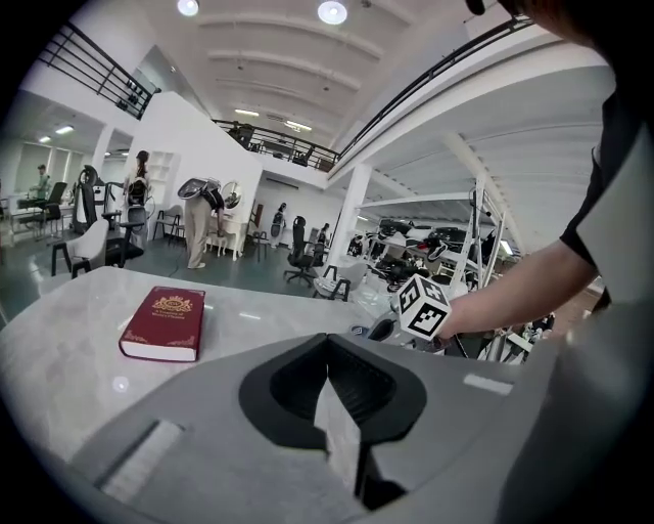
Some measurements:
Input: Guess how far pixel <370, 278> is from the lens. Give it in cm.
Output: Approx. 287.8 cm
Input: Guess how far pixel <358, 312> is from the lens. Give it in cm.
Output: Approx. 70.5 cm
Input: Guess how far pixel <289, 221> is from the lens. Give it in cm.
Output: Approx. 520.4 cm
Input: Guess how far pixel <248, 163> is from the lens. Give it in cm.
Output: Approx. 290.4 cm
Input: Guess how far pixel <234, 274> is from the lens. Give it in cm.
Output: Approx. 238.3 cm
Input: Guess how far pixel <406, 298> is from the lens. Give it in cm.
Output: Approx. 25.5 cm
